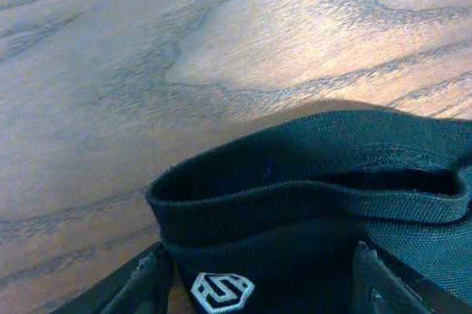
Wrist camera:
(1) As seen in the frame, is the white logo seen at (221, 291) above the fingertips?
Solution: no
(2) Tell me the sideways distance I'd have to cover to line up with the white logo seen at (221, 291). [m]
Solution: 0.012 m to the left
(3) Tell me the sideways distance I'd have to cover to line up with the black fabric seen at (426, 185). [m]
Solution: 0.062 m to the right
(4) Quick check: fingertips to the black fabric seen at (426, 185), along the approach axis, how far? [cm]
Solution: approx. 2.2 cm
